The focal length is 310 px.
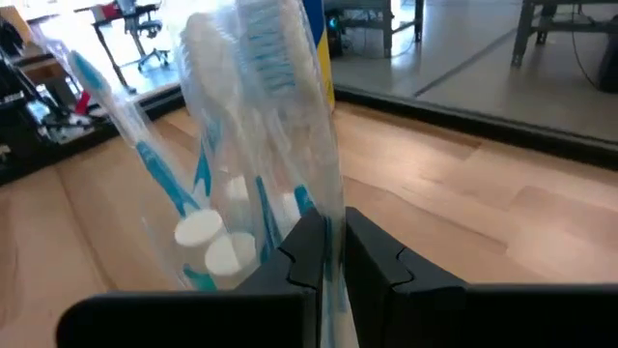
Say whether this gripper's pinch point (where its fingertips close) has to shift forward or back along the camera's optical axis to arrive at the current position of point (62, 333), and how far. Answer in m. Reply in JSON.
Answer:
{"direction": "back", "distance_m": 0.074}

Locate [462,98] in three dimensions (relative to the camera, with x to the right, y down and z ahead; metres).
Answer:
(1.105, -0.525, 2.234)

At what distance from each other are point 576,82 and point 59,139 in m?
2.884

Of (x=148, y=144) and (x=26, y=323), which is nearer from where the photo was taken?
(x=148, y=144)

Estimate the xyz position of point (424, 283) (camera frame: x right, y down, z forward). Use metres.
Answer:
(0.022, 0.021, 0.059)

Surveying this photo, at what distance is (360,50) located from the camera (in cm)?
337.9

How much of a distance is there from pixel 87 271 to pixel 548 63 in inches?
126.46

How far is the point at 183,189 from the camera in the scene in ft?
0.604

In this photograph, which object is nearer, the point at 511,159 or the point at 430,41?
the point at 511,159

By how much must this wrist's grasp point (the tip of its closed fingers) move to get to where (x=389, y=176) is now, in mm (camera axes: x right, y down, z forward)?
(67, -14, 188)

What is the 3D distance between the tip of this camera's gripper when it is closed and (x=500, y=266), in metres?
0.157

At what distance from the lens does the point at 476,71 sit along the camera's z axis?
2.581 m

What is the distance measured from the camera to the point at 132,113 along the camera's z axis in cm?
18.8

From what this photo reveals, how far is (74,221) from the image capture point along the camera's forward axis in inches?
12.22

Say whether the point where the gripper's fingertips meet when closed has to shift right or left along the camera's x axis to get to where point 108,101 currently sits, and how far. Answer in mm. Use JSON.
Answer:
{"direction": "left", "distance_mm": 126}

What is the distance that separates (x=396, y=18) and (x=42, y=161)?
365.9cm

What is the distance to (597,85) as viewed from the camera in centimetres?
209.6

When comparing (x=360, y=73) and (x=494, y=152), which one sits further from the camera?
(x=360, y=73)

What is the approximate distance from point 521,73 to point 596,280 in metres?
2.803

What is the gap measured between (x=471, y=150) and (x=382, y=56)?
10.493ft

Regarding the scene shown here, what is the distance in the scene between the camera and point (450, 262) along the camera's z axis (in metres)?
0.213

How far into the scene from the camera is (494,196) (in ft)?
0.840

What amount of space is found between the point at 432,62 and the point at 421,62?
0.307 feet

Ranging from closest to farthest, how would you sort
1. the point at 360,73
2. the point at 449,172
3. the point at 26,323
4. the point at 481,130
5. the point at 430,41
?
the point at 26,323 → the point at 449,172 → the point at 481,130 → the point at 360,73 → the point at 430,41

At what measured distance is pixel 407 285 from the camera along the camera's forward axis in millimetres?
59

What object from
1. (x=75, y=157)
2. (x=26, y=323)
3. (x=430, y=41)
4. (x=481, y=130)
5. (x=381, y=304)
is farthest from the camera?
(x=430, y=41)

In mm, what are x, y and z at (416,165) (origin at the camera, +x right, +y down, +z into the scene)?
(106, -6, 305)
